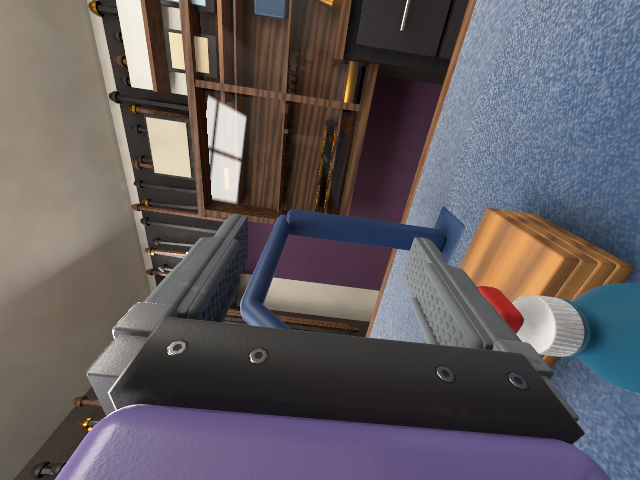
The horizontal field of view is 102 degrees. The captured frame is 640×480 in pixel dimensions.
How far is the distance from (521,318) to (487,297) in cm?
1.7

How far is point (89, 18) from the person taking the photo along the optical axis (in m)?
1.930

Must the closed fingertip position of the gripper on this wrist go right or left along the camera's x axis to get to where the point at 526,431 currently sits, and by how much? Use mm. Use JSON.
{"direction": "right", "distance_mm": 36}

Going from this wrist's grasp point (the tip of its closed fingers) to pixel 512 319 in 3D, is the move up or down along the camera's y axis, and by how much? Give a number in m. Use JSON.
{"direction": "down", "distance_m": 0.035}

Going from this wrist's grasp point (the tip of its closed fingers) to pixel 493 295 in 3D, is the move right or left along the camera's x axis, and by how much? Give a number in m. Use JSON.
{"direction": "right", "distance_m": 0.089}

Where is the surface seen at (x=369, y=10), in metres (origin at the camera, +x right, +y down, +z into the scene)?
(0.260, -1.206, 1.358)

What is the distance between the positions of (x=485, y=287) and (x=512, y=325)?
0.024 meters

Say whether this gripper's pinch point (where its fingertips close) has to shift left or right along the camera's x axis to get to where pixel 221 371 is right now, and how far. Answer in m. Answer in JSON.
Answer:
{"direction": "left", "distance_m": 0.026}

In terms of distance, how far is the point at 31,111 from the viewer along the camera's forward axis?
1632 mm

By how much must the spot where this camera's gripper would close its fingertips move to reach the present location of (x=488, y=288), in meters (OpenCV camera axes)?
(0.090, 0.023, -0.007)

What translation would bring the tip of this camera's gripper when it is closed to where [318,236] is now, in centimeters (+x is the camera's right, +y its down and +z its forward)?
(-0.9, -1.2, 41.6)

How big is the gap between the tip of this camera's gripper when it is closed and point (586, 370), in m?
0.322

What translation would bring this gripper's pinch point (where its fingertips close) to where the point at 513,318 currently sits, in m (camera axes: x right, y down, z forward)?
(0.091, 0.035, -0.025)

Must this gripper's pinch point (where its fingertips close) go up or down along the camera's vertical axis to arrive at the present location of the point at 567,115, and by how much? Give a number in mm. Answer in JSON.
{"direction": "up", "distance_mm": 162}

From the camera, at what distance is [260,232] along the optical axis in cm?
273.4

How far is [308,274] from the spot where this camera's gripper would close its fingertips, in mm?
2847

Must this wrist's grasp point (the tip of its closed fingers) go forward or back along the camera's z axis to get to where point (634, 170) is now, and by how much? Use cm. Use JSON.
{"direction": "forward", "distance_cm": 9.6}

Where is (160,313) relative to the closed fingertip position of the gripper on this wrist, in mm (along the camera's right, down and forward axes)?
(-52, 17, -79)

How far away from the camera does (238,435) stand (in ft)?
0.143
